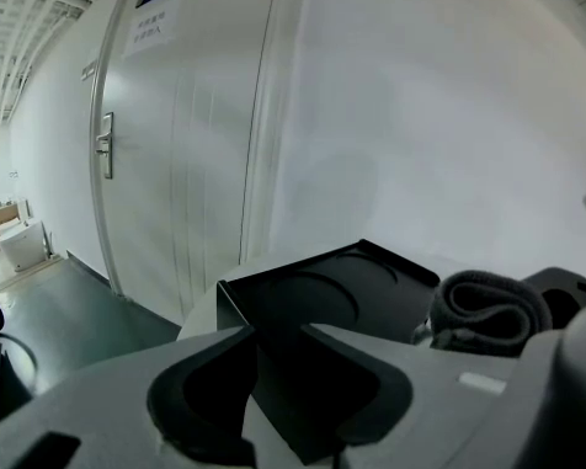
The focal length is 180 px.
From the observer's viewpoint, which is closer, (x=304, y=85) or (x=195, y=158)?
(x=304, y=85)

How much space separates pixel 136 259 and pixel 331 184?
3.461ft

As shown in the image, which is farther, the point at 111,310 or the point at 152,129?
the point at 111,310

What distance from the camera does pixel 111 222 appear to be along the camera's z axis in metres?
0.784

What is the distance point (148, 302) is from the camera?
915 millimetres

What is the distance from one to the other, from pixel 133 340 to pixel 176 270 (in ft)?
2.470

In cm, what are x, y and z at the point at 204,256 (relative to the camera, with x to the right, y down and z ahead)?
(-35.4, 9.0, 69.5)

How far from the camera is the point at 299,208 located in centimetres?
56.3

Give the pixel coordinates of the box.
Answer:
[308,332]

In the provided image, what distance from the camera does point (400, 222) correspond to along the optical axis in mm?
518

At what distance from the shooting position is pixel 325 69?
42.4 centimetres

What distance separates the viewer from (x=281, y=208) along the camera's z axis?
1.882ft

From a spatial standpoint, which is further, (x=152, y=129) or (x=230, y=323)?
(x=152, y=129)

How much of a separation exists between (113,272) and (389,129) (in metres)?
1.644

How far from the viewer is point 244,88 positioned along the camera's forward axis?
0.475 metres

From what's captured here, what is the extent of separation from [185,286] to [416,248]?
955 millimetres

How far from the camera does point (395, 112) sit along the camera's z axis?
0.431m

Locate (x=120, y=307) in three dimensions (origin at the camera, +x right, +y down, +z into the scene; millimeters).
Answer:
(-1265, 542, 983)

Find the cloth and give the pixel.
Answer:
[486, 308]
